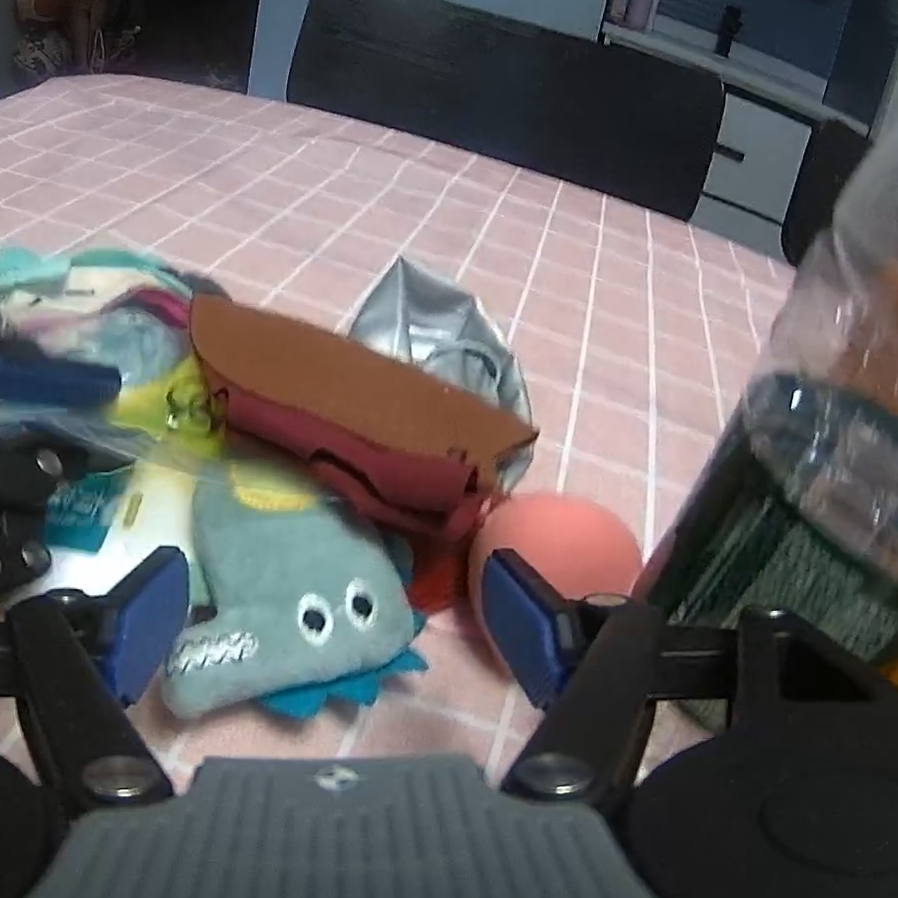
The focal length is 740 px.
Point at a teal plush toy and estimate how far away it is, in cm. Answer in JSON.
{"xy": [310, 623], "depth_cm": 17.5}
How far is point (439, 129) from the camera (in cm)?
65.7
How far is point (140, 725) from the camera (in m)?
0.172
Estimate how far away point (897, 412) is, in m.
0.087
